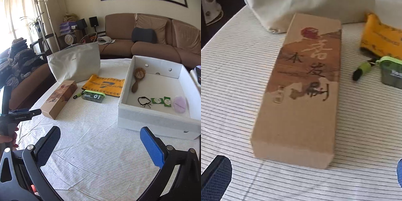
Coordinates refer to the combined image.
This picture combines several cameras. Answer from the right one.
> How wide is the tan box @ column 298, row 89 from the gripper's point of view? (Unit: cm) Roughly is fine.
7cm
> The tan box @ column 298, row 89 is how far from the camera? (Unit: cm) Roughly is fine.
21cm
